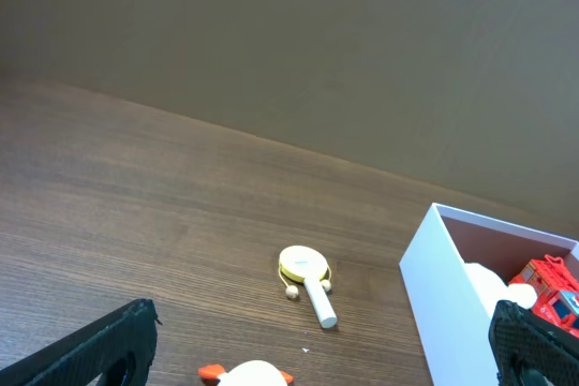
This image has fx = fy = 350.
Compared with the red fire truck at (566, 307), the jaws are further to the left in the image.
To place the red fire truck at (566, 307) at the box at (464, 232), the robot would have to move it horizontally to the left in the image.
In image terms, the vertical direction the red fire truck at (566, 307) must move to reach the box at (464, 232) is up.
